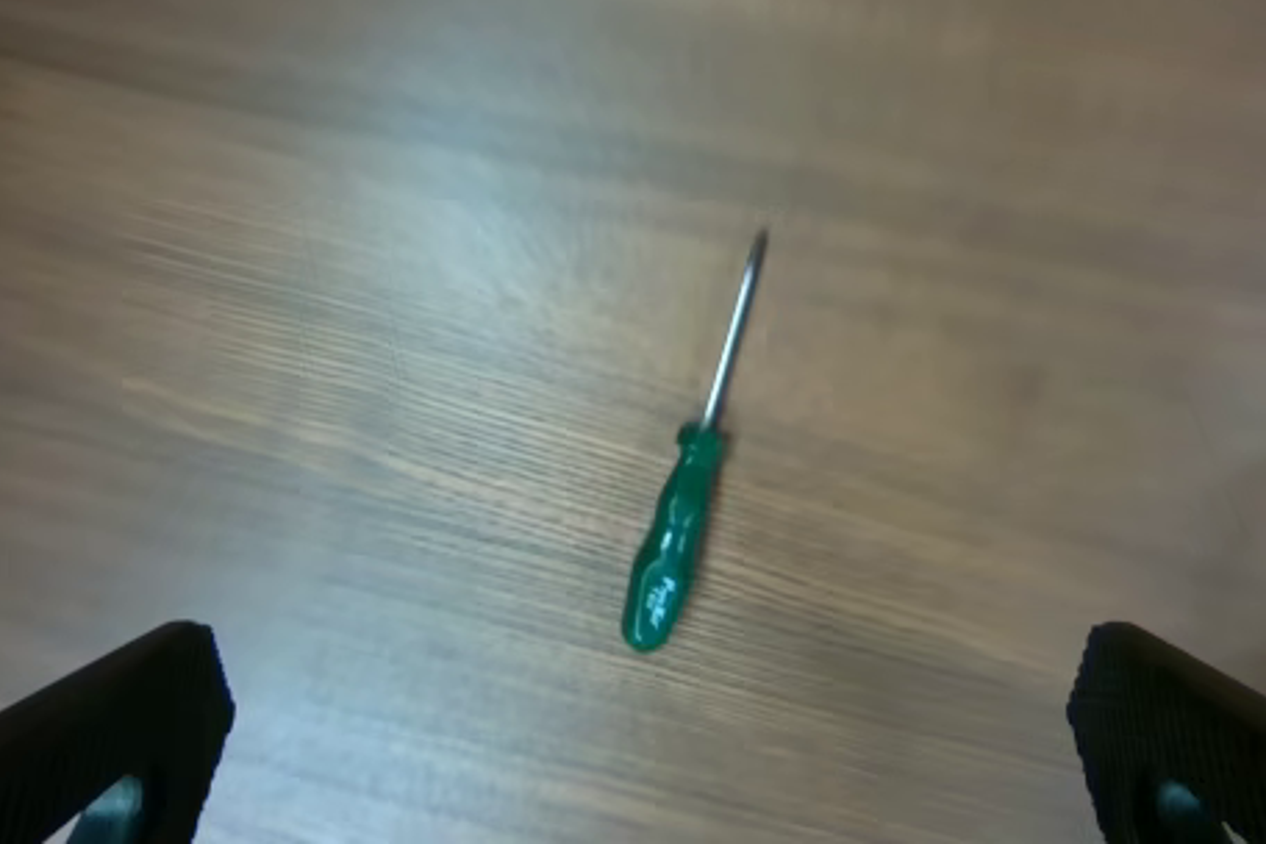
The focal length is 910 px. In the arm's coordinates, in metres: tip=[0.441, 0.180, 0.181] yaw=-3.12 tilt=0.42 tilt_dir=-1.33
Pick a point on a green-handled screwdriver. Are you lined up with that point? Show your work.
Green-handled screwdriver: pixel (664, 562)
Spot straight below the gripper: (715, 431)
Error right in the image ≈ -0.016 m
Error up in the image ≈ -0.041 m
Image right, in the arm's axes = (cos(yaw), sin(yaw)) = (cos(-3.12), sin(-3.12)) = (-1.000, -0.022)
Image up, in the arm's axes = (-sin(yaw), cos(yaw)) = (0.022, -1.000)
Move = error right × image right + error up × image up = -0.016 × (-1.000, -0.022) + (-0.041) × (0.022, -1.000) = (0.015, 0.041) m
New position = tip + move = (0.441, 0.180) + (0.015, 0.041) = (0.456, 0.221) m
Length of the move = √(0.015² + 0.041²) = 0.044 m
Lined up (within 0.02 m)? 0.044 ≥ 0.02, so no
